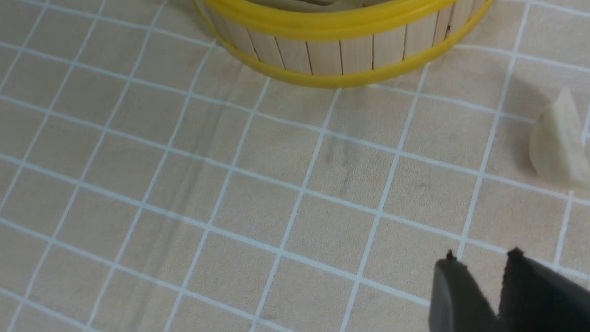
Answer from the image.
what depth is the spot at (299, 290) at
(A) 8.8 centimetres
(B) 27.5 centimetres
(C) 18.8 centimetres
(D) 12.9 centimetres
(B) 27.5 centimetres
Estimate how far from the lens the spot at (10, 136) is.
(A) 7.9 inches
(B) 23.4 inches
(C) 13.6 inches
(C) 13.6 inches
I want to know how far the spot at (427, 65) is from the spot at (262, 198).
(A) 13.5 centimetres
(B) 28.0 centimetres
(A) 13.5 centimetres
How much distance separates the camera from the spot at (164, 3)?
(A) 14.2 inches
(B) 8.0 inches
(A) 14.2 inches
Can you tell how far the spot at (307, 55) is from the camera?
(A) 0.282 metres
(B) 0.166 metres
(A) 0.282 metres
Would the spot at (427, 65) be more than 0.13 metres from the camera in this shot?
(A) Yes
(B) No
(A) Yes
